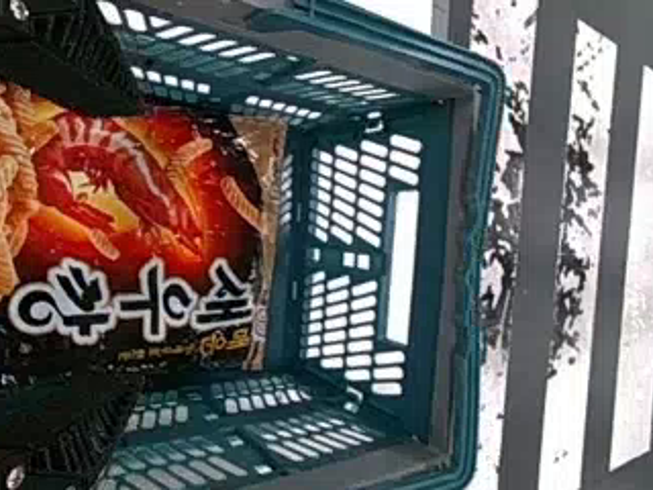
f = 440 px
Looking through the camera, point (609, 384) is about 2.442 metres away.
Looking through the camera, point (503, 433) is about 1.877 metres away.
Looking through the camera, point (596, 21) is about 2.132 metres away.
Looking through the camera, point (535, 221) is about 1.919 metres away.
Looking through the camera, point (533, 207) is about 1.905 metres away.
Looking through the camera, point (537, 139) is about 1.896 metres away.
